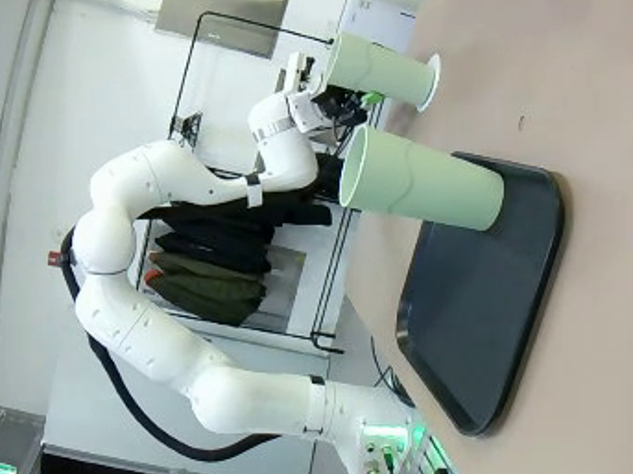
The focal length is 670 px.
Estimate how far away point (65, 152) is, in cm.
411.2
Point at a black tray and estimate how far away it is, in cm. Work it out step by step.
Pixel: (473, 296)
Edge pixels: (441, 404), (512, 163)
Size in the image = √((512 − 441)² + (404 − 163)²) = 251 px
True size ≈ 26.5 cm
Depth = focal length × true size ÷ size in the image = 670 × 26.5 ÷ 251 = 70.7 cm
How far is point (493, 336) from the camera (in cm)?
64.2
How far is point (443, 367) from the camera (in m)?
0.744
